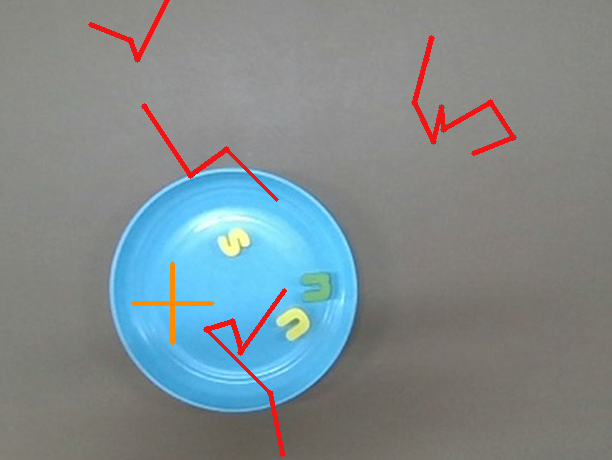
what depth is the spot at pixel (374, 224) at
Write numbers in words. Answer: Twenty-one inches.
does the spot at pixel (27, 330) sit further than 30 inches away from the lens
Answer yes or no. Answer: No.
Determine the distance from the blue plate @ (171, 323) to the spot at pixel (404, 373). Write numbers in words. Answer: Eight inches.
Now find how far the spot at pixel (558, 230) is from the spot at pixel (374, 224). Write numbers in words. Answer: Six inches.
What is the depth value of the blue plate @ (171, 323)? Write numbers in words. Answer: Twenty-one inches.
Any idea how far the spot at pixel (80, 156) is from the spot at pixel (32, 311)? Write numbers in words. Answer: Five inches.
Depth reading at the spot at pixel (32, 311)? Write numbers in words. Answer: Twenty-one inches.
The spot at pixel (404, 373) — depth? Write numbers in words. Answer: Twenty-one inches.
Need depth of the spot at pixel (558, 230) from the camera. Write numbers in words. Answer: Twenty-one inches.
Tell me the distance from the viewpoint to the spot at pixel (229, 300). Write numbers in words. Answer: Twenty-one inches.
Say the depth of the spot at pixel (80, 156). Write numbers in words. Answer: Twenty-one inches.
